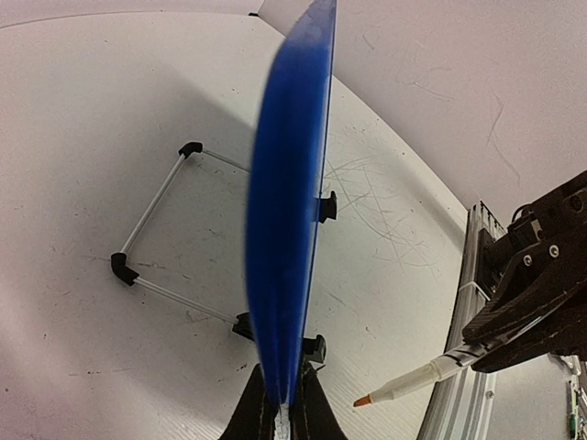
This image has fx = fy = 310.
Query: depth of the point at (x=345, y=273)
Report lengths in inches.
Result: 12.4 in
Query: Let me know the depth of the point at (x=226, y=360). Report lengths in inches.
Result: 8.0 in
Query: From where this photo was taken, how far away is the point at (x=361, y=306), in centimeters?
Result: 30.0 cm
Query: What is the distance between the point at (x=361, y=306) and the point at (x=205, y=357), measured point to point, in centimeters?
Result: 16.8 cm
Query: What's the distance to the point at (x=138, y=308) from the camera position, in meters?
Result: 0.193 m
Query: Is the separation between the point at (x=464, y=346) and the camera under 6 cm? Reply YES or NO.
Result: NO
